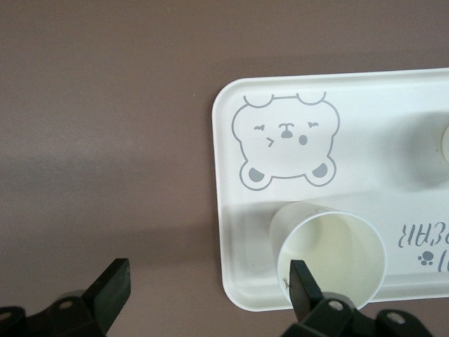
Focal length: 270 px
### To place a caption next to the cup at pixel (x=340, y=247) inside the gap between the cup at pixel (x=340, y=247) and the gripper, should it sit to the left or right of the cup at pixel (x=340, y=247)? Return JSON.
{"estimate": "left"}

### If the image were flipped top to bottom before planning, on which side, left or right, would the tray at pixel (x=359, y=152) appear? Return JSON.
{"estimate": "right"}

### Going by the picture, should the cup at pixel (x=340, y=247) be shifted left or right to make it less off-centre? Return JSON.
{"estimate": "left"}

